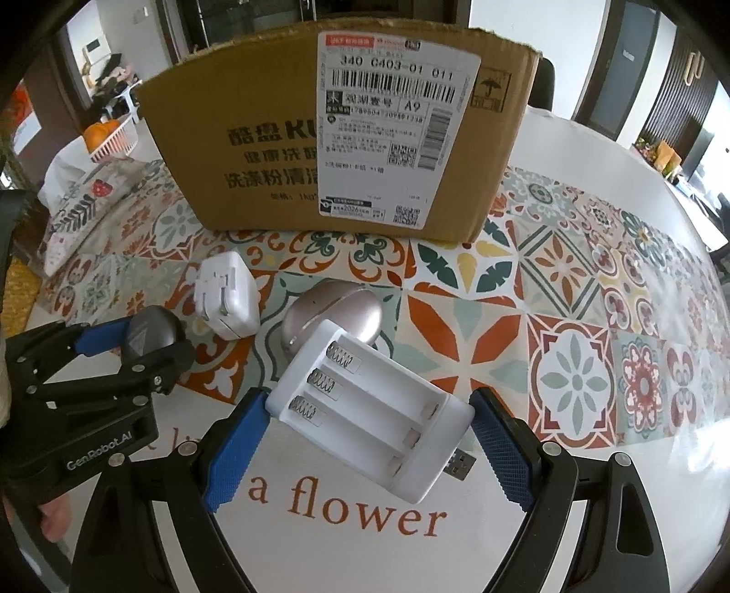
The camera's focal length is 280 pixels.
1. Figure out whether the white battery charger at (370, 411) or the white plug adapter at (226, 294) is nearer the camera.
The white battery charger is nearer the lens.
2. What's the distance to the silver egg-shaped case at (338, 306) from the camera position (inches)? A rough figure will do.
6 inches from the camera.
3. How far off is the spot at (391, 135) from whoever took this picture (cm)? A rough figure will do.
13 centimeters or so.
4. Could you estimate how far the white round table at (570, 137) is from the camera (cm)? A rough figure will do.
I'd estimate 33 centimeters.
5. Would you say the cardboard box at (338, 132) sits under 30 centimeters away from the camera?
yes
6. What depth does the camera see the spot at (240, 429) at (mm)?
The spot at (240, 429) sits about 84 millimeters away.
